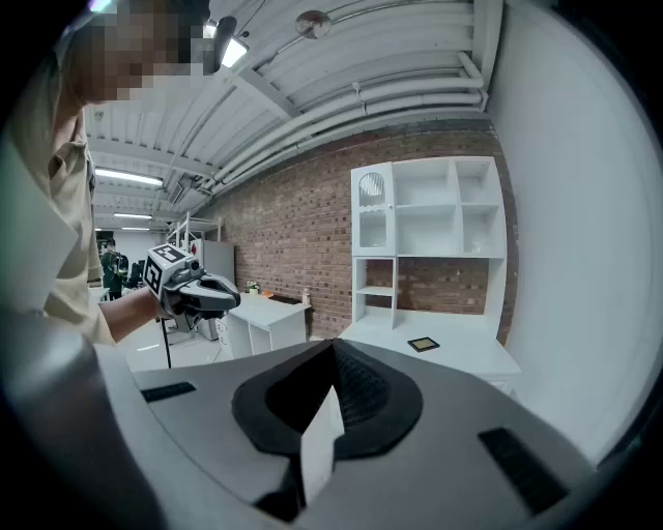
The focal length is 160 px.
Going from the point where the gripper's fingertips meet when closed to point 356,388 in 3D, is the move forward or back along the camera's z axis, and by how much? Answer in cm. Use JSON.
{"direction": "back", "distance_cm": 2.8}

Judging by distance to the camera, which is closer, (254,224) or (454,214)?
(454,214)

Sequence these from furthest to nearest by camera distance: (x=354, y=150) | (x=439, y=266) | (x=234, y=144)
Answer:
(x=234, y=144), (x=354, y=150), (x=439, y=266)

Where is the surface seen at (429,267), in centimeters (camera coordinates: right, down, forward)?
(78.7, 1.7, 114.0)

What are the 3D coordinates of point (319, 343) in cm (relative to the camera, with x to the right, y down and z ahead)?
(-0.9, 5.5, 10.4)

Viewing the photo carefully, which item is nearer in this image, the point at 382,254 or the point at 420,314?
the point at 382,254

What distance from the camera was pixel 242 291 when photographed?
227.6 centimetres

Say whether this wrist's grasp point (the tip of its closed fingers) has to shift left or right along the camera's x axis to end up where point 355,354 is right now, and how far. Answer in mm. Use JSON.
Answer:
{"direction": "right", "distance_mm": 22}

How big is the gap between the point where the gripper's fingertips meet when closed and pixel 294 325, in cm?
148.5

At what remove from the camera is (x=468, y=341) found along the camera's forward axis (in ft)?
2.36

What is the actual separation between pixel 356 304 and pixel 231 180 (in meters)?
2.60

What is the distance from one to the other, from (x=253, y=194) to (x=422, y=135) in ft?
7.41

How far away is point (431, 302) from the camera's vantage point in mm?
1140

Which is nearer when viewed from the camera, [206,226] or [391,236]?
[391,236]

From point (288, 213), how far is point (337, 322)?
1356 millimetres

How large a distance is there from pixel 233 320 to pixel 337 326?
1201 millimetres

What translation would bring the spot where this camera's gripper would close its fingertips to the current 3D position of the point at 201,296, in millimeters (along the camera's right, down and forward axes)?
(-197, -4, 95)

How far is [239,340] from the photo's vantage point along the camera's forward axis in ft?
5.46

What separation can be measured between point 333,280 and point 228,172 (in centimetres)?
226.3

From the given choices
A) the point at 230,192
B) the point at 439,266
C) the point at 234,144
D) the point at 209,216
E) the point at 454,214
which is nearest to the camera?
the point at 454,214

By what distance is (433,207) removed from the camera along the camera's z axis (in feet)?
2.89

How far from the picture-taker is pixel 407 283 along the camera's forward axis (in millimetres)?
1226

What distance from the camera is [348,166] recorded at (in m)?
1.42

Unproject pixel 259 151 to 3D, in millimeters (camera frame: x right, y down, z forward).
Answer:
(-890, -1408, 1576)

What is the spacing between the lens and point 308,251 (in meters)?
1.67

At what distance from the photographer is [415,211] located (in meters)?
1.00

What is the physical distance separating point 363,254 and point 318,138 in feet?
4.47
